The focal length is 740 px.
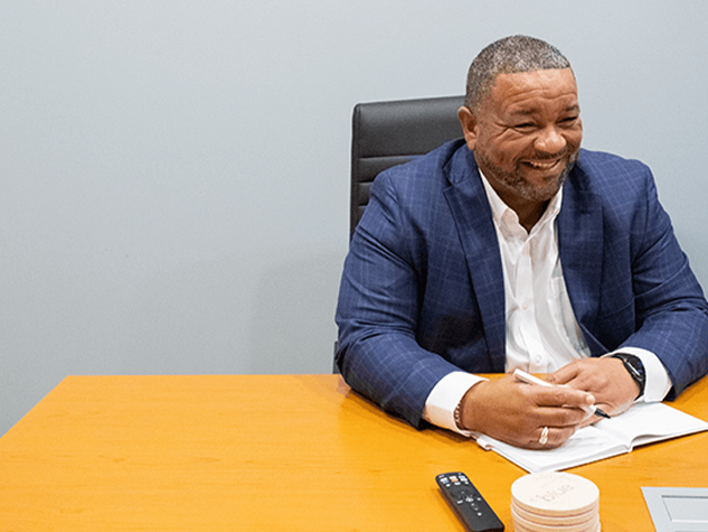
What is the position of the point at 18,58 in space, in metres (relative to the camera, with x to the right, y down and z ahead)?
(-1.04, -0.64, 2.26)

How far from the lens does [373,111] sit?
1.79 meters

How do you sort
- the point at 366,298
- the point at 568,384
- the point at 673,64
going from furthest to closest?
the point at 673,64 → the point at 366,298 → the point at 568,384

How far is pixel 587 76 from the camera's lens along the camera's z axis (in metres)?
2.20

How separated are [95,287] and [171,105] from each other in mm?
644

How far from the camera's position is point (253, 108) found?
2.26 meters

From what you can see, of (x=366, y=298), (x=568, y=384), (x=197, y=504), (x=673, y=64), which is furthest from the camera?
(x=673, y=64)

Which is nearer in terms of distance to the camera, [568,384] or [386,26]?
[568,384]

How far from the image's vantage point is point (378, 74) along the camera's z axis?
7.32 ft

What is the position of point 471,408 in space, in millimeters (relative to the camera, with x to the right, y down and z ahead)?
(173, 209, 1087)

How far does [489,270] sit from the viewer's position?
1.43 m

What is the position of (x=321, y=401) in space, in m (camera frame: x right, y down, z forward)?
(-0.06, 0.23, 1.26)

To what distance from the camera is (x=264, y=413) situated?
47.5 inches

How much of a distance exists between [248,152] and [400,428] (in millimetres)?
1355

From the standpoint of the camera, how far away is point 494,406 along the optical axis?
107 cm

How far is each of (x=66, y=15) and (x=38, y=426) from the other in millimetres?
1515

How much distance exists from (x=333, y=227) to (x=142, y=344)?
0.75 m

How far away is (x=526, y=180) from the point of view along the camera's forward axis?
1.43 meters

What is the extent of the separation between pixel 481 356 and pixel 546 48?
2.00ft

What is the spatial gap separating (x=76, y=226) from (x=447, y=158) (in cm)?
134

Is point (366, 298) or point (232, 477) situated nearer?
point (232, 477)

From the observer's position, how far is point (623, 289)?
1473 mm
